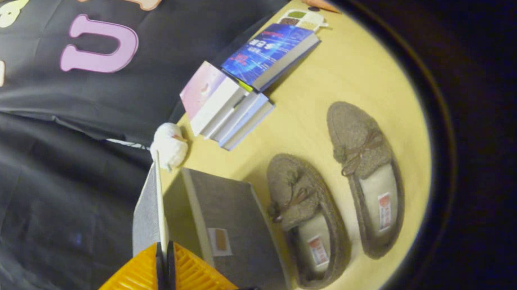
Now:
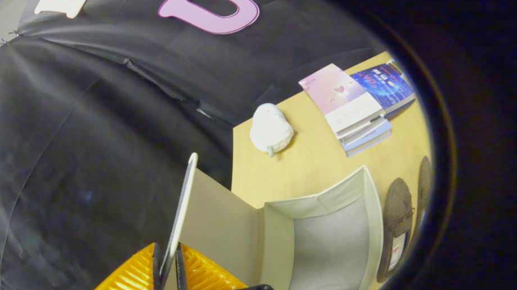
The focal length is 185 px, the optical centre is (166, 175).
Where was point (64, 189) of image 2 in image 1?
[28, 230]
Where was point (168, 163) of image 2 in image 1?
[100, 196]
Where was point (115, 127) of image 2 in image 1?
[53, 177]
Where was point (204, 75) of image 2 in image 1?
[115, 113]
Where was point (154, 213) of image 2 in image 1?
[99, 238]
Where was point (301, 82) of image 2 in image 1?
[181, 94]
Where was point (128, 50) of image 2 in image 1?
[51, 109]
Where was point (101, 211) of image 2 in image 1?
[57, 242]
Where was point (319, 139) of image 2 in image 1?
[208, 142]
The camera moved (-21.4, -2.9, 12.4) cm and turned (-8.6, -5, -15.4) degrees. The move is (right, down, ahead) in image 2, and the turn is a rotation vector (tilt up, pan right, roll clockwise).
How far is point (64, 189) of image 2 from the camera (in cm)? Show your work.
Same point in image 1: (28, 230)
Lens distortion: too large to triangulate
Depth by eye ≈ 45.1 cm
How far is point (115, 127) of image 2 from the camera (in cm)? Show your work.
Same point in image 1: (53, 177)
Lens distortion: too large to triangulate
Depth by eye ≈ 55.5 cm
